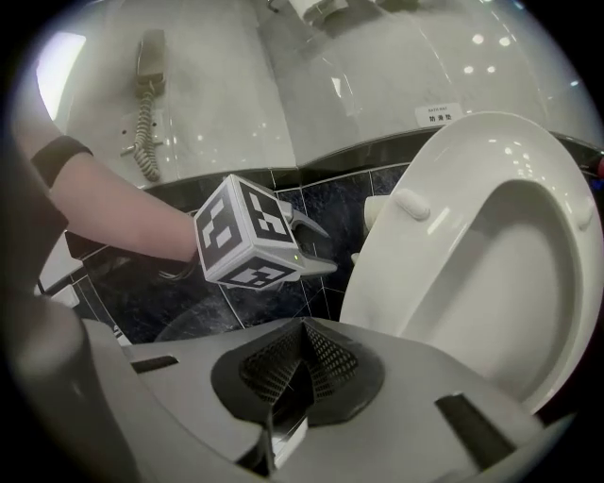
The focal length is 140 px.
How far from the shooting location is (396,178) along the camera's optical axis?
0.882ft

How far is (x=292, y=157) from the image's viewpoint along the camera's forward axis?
415 millimetres

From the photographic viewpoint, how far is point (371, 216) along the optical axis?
0.914ft

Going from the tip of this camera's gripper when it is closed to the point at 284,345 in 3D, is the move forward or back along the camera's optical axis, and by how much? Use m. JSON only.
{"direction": "back", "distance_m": 0.026}

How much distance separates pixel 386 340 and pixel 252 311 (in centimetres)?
35.8

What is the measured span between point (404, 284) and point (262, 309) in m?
0.365

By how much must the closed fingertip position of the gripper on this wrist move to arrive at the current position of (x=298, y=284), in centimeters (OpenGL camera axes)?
(-0.5, -8.4, -37.3)

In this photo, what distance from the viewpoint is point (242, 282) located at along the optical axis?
0.123 metres

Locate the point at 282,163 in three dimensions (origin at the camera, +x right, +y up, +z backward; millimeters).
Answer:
(-59, 244, -393)

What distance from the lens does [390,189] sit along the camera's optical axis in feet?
0.947

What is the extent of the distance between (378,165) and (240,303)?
18.47 inches

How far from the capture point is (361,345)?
0.210ft

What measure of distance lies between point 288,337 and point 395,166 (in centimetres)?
36.4

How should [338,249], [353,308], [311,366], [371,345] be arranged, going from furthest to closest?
[338,249]
[353,308]
[311,366]
[371,345]

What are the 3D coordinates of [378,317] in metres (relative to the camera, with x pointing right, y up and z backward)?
(0.079, -0.076, -0.128)

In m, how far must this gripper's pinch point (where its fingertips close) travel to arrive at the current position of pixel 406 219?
0.127

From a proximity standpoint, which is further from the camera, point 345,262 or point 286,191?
point 345,262

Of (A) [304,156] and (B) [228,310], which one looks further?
(A) [304,156]

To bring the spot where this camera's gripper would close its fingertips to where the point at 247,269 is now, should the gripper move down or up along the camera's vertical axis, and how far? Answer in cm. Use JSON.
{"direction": "up", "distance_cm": 3.4}

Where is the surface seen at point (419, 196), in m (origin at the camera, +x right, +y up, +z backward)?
(0.103, 0.042, -0.102)

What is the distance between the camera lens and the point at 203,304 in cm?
25.8

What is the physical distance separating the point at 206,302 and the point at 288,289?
0.245m

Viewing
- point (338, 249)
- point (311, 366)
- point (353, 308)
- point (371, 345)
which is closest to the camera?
point (371, 345)

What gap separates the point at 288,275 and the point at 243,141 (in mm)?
358

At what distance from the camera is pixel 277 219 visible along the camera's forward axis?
13.2 centimetres

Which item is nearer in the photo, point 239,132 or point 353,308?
point 353,308

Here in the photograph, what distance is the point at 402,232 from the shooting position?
0.379 ft
